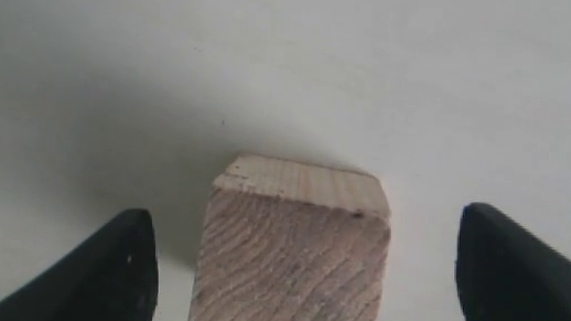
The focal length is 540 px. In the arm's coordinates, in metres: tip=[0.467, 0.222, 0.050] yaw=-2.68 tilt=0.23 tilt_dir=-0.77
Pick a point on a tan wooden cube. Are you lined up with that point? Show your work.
Tan wooden cube: at (286, 296)
Spot straight below the gripper: (312, 207)
Gap right in the picture ≈ -0.007 m
Gap up in the picture ≈ -0.025 m
Picture right, in the arm's axes = (cos(yaw), sin(yaw)) = (cos(-2.68), sin(-2.68)) = (-0.895, -0.445)
Picture up, in the arm's axes = (-sin(yaw), cos(yaw)) = (0.445, -0.895)
Move = gap right × picture right + gap up × picture up = -0.007 × (-0.895, -0.445) + (-0.025) × (0.445, -0.895) = (-0.005, 0.025) m
Target = tip + move = (0.467, 0.222) + (-0.005, 0.025) = (0.462, 0.247) m
Length of the move = √((-0.005)² + 0.025²) = 0.025 m
Lined up (within 0.02 m)? 0.025 ≥ 0.02, so no
